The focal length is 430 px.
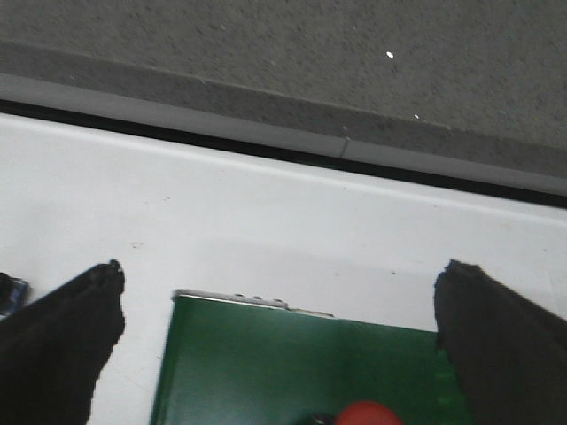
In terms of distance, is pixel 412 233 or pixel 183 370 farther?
pixel 412 233

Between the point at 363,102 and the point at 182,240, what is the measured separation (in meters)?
0.202

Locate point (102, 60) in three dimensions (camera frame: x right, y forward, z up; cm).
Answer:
(-15.1, 36.3, 11.0)

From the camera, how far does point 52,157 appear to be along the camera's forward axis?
41.5 cm

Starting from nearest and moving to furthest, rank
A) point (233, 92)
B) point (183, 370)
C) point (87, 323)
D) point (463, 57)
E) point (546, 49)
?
point (87, 323)
point (183, 370)
point (233, 92)
point (463, 57)
point (546, 49)

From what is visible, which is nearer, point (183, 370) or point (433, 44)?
point (183, 370)

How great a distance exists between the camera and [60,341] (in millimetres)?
74

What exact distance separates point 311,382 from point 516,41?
412 mm

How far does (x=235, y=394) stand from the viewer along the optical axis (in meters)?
0.270

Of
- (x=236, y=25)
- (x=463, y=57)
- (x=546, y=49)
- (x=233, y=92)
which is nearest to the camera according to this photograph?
(x=233, y=92)

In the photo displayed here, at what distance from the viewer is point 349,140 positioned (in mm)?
421

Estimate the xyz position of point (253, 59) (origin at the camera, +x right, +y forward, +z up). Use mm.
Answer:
(-27, 390, 120)

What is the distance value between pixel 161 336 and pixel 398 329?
7.11 inches

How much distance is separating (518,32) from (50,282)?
526 mm

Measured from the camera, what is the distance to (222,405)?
0.266 m

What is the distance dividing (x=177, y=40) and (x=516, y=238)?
0.383 m

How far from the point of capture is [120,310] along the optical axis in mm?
92

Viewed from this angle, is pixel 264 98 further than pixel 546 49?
No

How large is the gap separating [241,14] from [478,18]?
0.264 metres

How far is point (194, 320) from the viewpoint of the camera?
0.288 metres

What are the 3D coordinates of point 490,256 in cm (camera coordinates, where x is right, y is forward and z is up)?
(20.3, 43.0, -6.2)

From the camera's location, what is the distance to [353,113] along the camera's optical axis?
0.382 m

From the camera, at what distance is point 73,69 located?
375 mm
